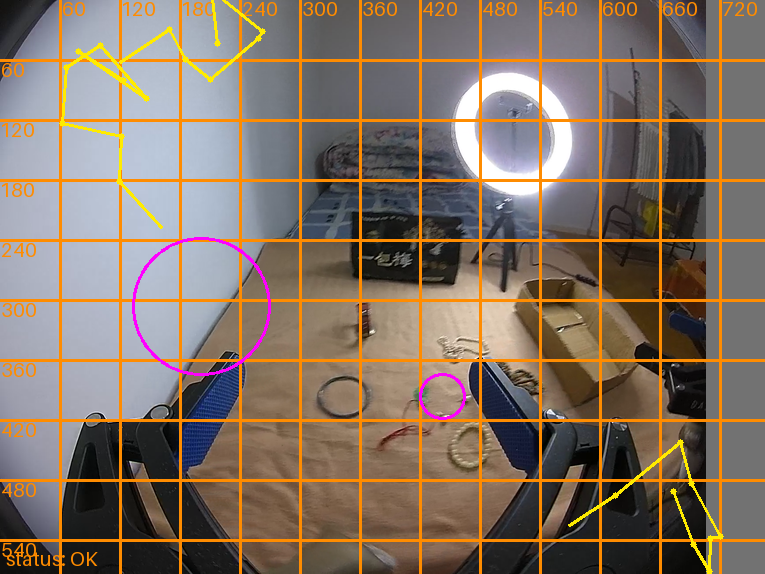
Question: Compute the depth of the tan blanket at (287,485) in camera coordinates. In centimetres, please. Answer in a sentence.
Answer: From the lens, the tan blanket at (287,485) is about 23.8 centimeters away.

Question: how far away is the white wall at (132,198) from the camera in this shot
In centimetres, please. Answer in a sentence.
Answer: From where the picture was taken, the white wall at (132,198) is about 26.7 centimeters away.

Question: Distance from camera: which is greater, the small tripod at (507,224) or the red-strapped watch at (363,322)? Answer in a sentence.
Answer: Of the two, the small tripod at (507,224) and the red-strapped watch at (363,322), the farther is the small tripod.

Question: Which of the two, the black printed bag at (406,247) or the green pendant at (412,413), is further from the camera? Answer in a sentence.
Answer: Between the black printed bag at (406,247) and the green pendant at (412,413), the object deeper in the scene is the black printed bag.

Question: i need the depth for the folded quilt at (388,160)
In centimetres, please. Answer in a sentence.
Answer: The depth of the folded quilt at (388,160) is 120.3 centimeters.

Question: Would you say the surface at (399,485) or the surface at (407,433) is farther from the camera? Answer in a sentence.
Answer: When the surface at (399,485) and the surface at (407,433) are compared by camera distance, the farther is the surface at (407,433).

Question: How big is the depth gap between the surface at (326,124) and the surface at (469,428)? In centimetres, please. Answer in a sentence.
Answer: The difference in camera distance, the surface at (326,124) minus the surface at (469,428), is 108.9 centimeters.

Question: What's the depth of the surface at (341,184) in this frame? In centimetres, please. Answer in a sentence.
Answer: From the viewpoint of this photo, the surface at (341,184) is 127.1 centimeters away.

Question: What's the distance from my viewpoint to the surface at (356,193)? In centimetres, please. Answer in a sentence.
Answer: The distance from the camera to the surface at (356,193) is 128.2 centimeters.

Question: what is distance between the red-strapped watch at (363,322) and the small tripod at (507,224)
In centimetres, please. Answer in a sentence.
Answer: Measured in 3D, the distance from the red-strapped watch at (363,322) to the small tripod at (507,224) is 39.3 centimeters.

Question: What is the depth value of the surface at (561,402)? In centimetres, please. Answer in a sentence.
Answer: The range from the camera to the surface at (561,402) is 29.0 centimeters.

